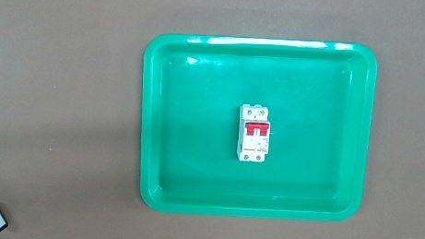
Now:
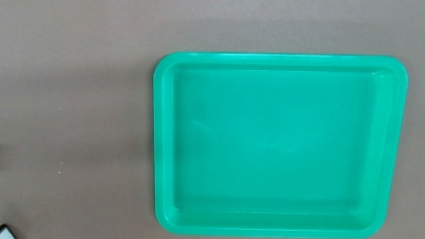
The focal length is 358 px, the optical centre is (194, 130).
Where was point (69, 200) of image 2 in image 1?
[57, 177]
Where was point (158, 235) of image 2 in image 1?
[142, 216]
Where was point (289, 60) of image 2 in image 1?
[268, 45]
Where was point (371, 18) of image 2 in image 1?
[342, 11]
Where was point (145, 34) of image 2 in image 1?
[138, 19]
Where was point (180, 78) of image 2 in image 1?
[168, 61]
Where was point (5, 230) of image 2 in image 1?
out of view
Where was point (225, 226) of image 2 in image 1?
[207, 205]
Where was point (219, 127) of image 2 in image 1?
[204, 109]
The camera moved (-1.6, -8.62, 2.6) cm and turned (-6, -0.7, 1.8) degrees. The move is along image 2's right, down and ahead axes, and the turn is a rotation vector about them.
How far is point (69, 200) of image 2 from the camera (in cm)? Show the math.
Match in image 1: (57, 177)
Lens distortion: small
With the camera's turn undone = (57, 177) rotated by (6, 0.7, -1.8) degrees = (64, 143)
Shift in y = 143 - 200 = -57 px
Pixels from centre = 143 - 130 = 13 px
Depth = (focal length * move down - pixels from centre * move ahead) / shift = (358 * (-8.62) - 13 * 2.6) / (-57) = (-3085.96 - 33.8) / (-57) = -3119.76 / (-57) = 54.7 cm
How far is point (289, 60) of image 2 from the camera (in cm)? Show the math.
Match in image 1: (268, 45)
Lens distortion: small
With the camera's turn undone = (268, 45) rotated by (6, 0.7, -1.8) degrees = (272, 1)
Shift in y = 1 - 60 = -59 px
Pixels from centre = 1 - 130 = -129 px
Depth = (focal length * move down - pixels from centre * move ahead) / shift = (358 * (-8.62) - (-129) * 2.6) / (-59) = (-3085.96 - (-335.4)) / (-59) = -2750.56 / (-59) = 46.6 cm
